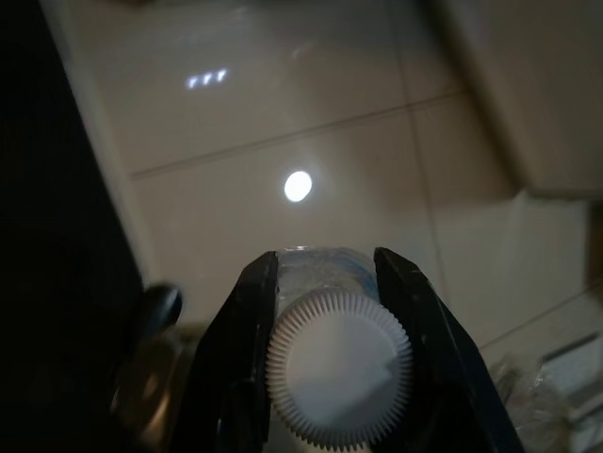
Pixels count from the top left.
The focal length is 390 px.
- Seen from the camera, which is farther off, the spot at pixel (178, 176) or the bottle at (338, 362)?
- The spot at pixel (178, 176)
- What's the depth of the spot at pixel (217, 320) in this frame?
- About 7.6 cm
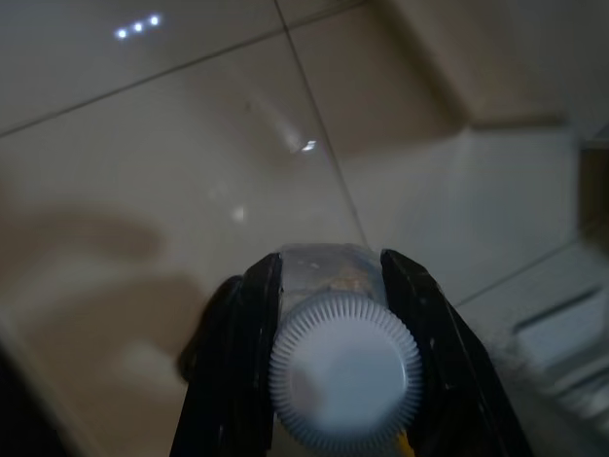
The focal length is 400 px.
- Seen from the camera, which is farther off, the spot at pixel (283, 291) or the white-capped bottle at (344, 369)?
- The spot at pixel (283, 291)
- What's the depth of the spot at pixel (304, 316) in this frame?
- About 7.5 cm
